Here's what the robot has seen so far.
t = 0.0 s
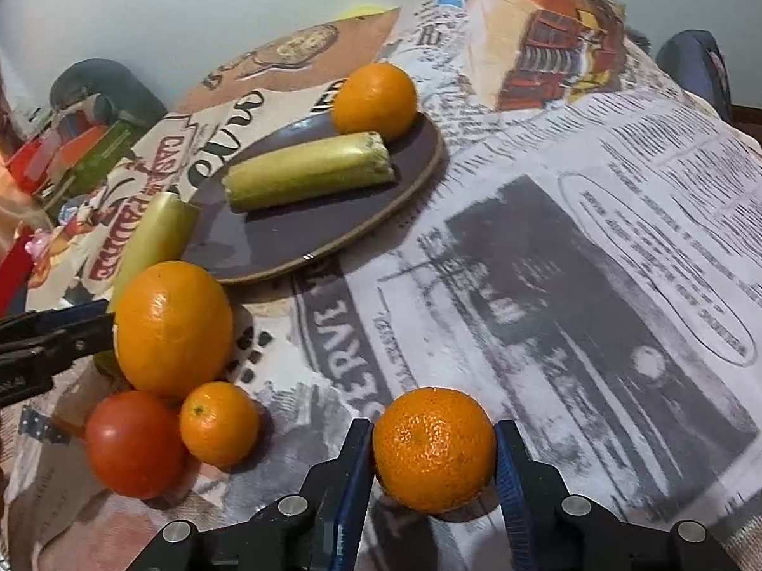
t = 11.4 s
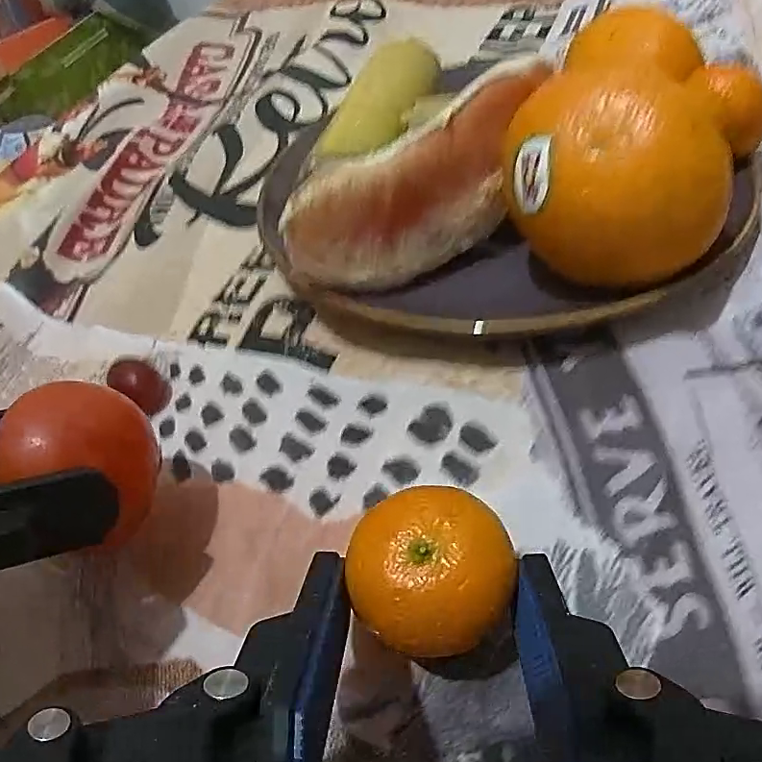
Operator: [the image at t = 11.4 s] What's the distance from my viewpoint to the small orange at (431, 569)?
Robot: I'd say 10 centimetres.
